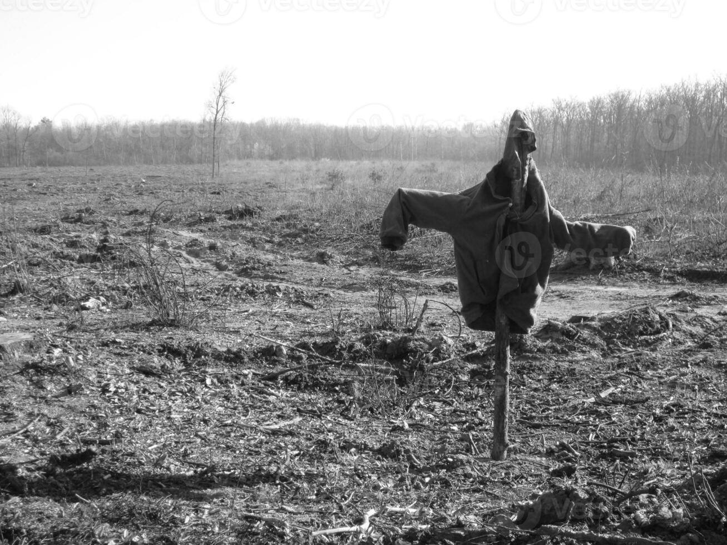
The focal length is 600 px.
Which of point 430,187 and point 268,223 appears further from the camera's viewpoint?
point 430,187

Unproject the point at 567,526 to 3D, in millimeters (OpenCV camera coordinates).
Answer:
(832, 1040, 2438)

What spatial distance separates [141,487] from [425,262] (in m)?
7.22

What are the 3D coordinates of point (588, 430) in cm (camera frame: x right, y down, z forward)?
(142, 100, 376)

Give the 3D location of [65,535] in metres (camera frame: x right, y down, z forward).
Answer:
(-1.22, 1.08, 2.45)

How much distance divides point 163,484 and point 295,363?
193cm

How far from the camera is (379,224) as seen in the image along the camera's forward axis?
39.4 ft

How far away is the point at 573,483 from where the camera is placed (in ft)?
9.87

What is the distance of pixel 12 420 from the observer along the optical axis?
3.33 m

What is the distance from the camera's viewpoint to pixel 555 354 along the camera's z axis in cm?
514

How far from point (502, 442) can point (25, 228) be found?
10718 millimetres

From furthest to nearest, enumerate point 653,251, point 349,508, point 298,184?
point 298,184, point 653,251, point 349,508

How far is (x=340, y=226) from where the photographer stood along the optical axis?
12336 mm

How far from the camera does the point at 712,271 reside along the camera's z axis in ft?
26.8

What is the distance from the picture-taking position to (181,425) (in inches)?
139

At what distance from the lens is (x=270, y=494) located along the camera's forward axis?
288 cm

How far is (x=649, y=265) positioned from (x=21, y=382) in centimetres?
791

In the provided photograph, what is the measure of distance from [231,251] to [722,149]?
116 ft

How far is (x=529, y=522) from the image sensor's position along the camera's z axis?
2.49m

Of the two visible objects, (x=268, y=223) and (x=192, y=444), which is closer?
(x=192, y=444)

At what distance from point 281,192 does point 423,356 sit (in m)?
16.9

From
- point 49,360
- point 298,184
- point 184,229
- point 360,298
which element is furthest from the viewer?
point 298,184

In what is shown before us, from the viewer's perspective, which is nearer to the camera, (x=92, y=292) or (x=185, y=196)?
(x=92, y=292)
